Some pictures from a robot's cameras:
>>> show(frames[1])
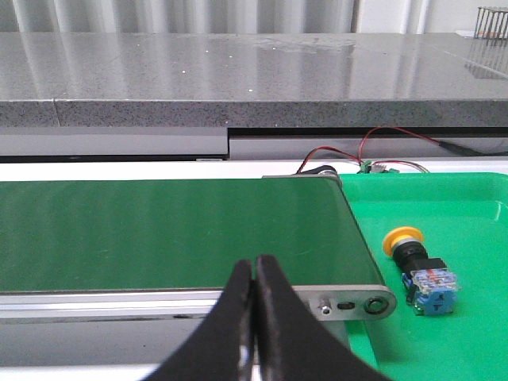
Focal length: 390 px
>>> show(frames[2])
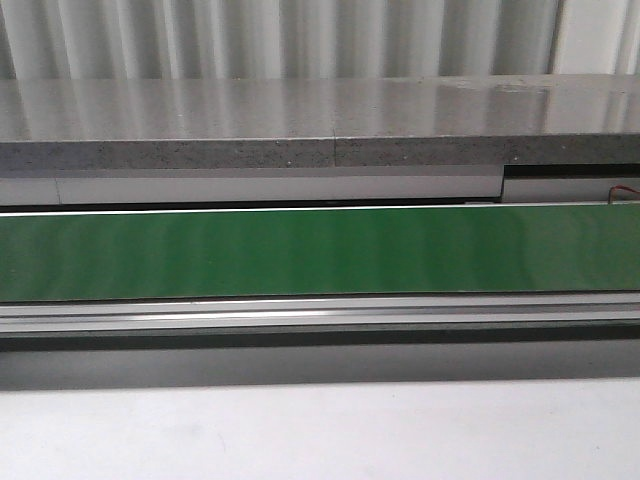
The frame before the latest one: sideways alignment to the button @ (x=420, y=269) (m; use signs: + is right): 0.14
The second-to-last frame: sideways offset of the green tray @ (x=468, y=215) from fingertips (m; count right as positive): 0.24
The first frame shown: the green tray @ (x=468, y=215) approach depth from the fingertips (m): 0.31
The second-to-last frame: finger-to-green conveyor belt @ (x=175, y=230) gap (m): 0.21
